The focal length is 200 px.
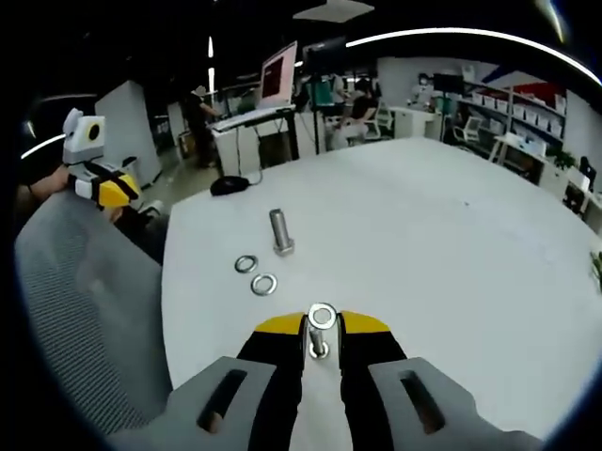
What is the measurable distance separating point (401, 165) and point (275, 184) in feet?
1.226

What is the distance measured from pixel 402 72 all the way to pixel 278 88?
16.609ft

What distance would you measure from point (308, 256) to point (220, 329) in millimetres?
155

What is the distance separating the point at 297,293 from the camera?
22.8 centimetres

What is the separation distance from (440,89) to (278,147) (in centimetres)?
325.9

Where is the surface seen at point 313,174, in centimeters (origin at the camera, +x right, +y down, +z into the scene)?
(-0.2, -13.3, 52.1)

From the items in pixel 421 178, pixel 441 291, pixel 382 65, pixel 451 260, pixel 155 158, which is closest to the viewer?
pixel 441 291

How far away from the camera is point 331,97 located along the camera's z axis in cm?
169.2

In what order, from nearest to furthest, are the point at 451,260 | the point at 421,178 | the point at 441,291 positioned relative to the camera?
1. the point at 441,291
2. the point at 451,260
3. the point at 421,178

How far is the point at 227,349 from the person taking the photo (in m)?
0.167

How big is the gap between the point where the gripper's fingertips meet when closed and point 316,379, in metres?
0.090

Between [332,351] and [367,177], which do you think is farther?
[367,177]

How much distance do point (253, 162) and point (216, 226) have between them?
1801 millimetres

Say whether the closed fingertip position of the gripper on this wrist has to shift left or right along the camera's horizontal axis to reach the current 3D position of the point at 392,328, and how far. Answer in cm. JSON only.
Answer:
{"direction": "right", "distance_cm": 7.2}

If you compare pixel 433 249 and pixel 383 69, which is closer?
pixel 433 249

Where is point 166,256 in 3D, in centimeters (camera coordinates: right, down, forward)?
(-27.9, 6.2, 29.4)

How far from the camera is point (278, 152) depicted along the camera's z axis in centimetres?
230.6

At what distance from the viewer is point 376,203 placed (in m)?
0.378

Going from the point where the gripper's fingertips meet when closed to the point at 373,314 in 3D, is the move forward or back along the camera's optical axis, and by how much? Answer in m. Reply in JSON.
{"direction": "forward", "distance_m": 0.068}

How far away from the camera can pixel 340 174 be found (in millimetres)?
507

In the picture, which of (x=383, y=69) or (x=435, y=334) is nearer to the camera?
(x=435, y=334)

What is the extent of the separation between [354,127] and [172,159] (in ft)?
15.183

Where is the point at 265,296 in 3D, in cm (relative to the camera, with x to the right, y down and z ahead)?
(-6.0, 8.9, 22.7)

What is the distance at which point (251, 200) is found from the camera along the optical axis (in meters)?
0.429

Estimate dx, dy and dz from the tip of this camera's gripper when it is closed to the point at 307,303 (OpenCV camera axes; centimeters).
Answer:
(-2.0, 3.6, 8.7)

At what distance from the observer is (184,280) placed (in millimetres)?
249

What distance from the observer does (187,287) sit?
238 mm
